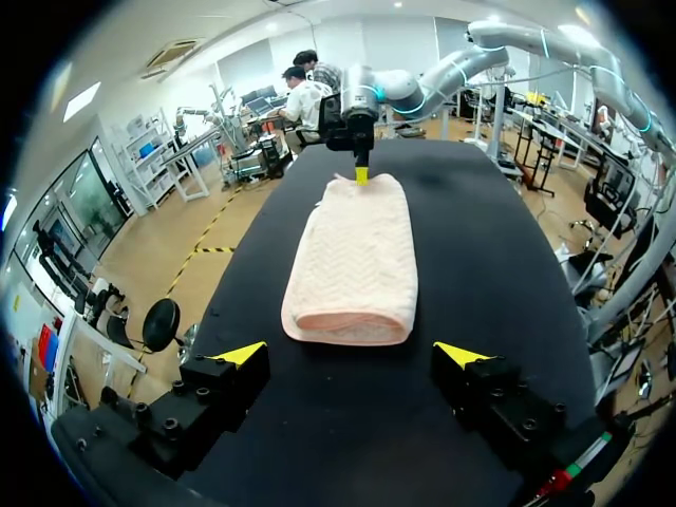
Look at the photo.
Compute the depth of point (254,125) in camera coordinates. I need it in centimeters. Approx. 171.4 cm
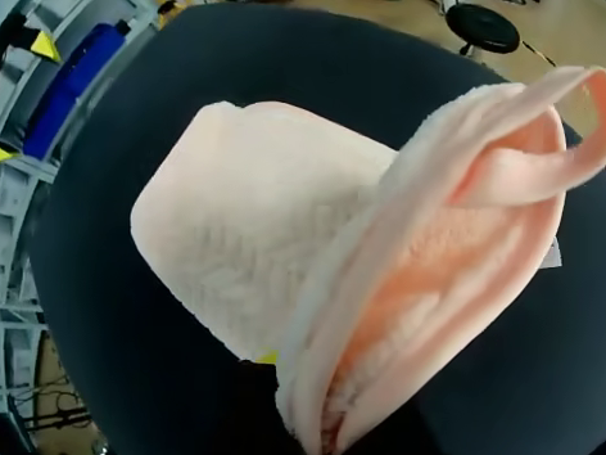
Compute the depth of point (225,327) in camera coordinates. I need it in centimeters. Approx. 18.7 cm
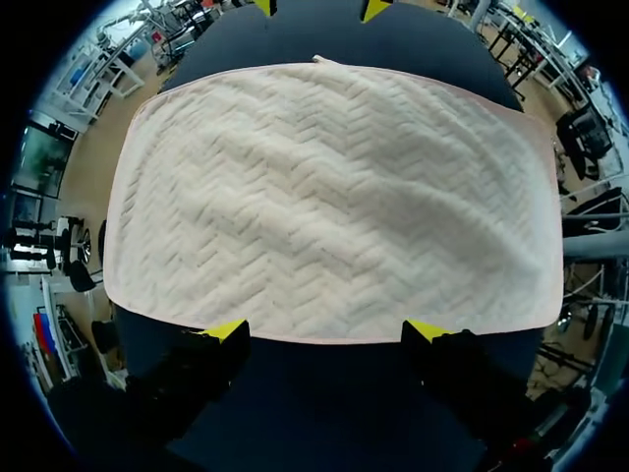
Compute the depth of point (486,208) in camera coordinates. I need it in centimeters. Approx. 17.4 cm
